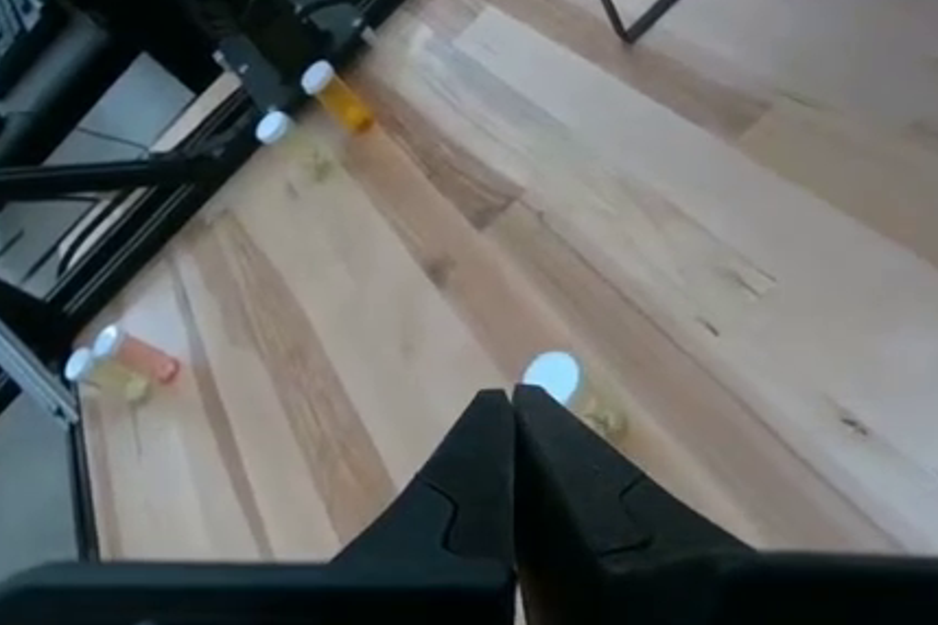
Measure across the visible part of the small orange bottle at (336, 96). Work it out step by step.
True span ~ 6.6 cm
Edges: (307, 68), (368, 128)
Apparent span = sqrt((368 - 307)**2 + (128 - 68)**2) = 86 px
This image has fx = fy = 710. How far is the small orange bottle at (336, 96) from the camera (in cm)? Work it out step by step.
Depth = focal length * true span / apparent span = 710 * 6.6 / 86 = 54.5 cm
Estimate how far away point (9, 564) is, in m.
2.08
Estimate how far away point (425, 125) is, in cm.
54.1
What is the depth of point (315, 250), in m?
0.55
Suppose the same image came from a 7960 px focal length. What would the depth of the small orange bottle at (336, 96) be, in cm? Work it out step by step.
Depth = focal length * true span / apparent span = 7960 * 6.6 / 86 = 610.9 cm
